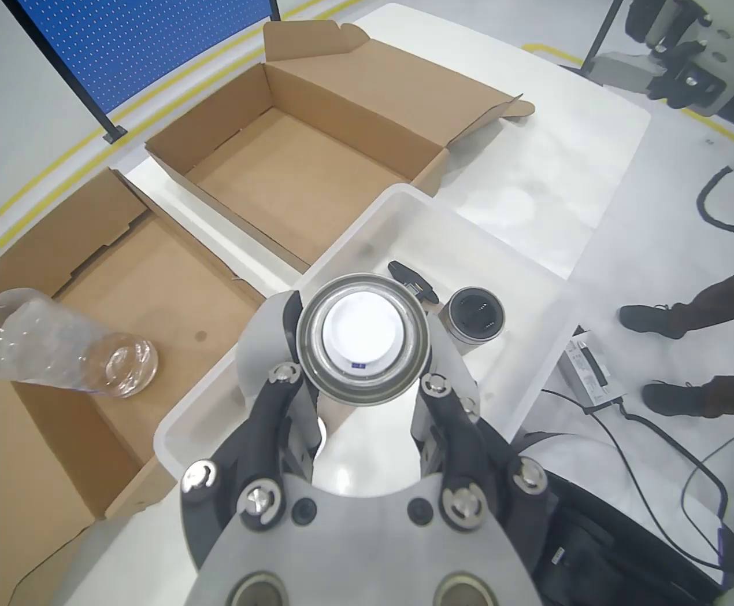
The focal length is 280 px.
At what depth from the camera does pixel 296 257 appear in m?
0.27

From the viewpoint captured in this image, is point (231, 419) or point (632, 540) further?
point (632, 540)

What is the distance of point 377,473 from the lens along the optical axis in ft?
0.83

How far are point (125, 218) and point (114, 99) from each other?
211.8 cm

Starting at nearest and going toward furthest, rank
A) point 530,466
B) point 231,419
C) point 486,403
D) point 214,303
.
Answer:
point 530,466
point 231,419
point 486,403
point 214,303

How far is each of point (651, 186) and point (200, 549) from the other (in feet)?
6.96

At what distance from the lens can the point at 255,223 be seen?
365 mm

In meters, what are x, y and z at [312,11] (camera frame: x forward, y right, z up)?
(2.071, -0.421, 2.260)

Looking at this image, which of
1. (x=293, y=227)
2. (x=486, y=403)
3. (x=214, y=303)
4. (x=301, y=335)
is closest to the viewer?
(x=301, y=335)

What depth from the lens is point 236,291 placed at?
0.33m

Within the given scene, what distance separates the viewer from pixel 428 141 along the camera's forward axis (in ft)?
1.09

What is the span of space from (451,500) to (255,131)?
0.53 meters

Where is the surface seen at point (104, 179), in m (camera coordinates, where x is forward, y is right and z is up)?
(0.317, -0.321, 0.152)

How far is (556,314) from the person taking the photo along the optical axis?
0.24 metres

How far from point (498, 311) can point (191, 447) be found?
276 mm

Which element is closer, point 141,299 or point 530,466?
point 530,466

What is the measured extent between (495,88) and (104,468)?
0.74 m

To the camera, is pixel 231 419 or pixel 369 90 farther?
pixel 369 90

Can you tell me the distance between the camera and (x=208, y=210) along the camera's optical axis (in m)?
0.38

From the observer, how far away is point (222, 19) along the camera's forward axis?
5.881 ft

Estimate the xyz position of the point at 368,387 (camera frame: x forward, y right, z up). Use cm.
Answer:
(9.8, 0.1, -3.0)

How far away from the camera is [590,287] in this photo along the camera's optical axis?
1.14 metres

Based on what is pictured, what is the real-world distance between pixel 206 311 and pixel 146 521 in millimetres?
217
